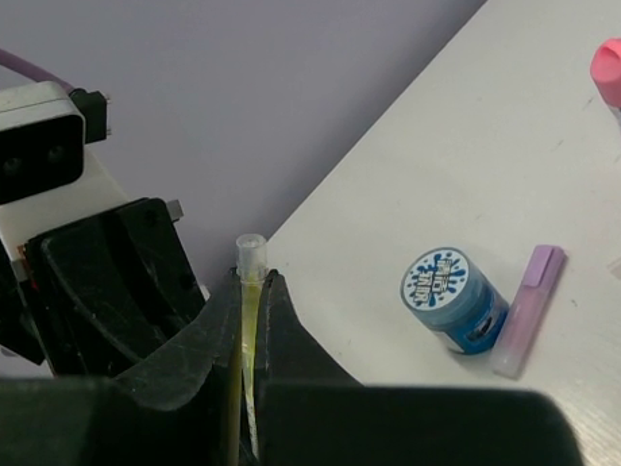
The camera sees the purple marker at <527, 308> at a depth of 436 mm.
The range from the camera to pixel <37, 228> is 216 mm.
Compared with pixel <66, 219>, pixel <189, 162> is farther from the lens by 521 mm.
The estimated depth of the blue-white tub at <451, 299> from the camera is 412 mm.
Pixel <41, 64> appears at a camera distance of 623 mm.
The 3D distance between the blue-white tub at <451, 299> and the purple marker at <527, 308> comes to 71 mm.
Looking at pixel <62, 12> and pixel <72, 303>, what sits nearer the lens is pixel <72, 303>.
The estimated depth of pixel <289, 96> from the camera is 773 mm.
